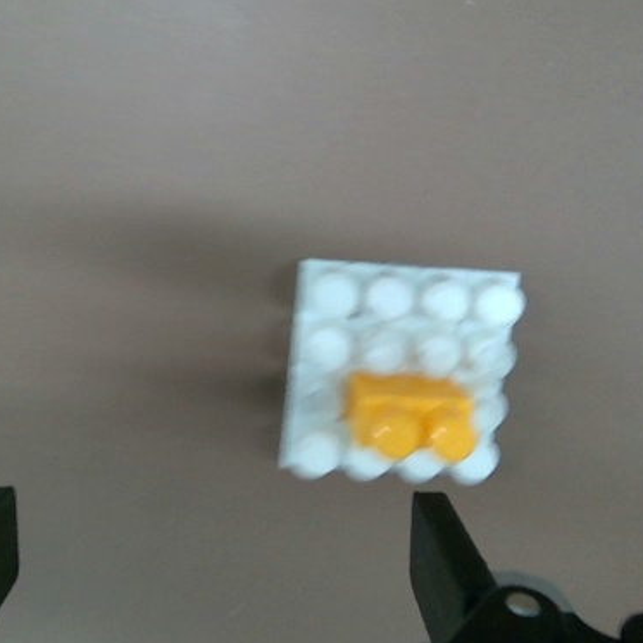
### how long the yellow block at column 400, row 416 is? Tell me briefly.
6.7 cm end to end.

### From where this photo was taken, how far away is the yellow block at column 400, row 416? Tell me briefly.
Depth: 35.8 cm.

